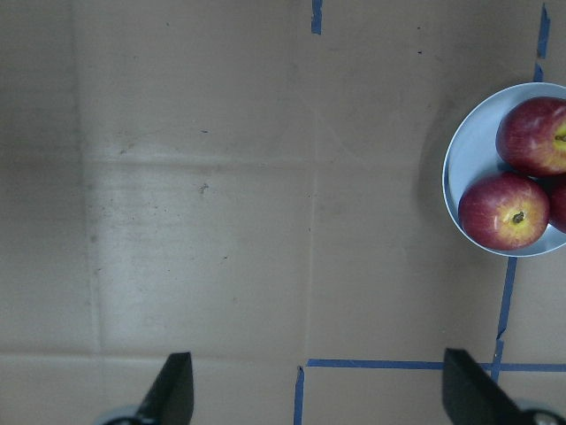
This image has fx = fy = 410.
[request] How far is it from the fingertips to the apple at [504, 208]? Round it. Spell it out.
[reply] thirty-one centimetres
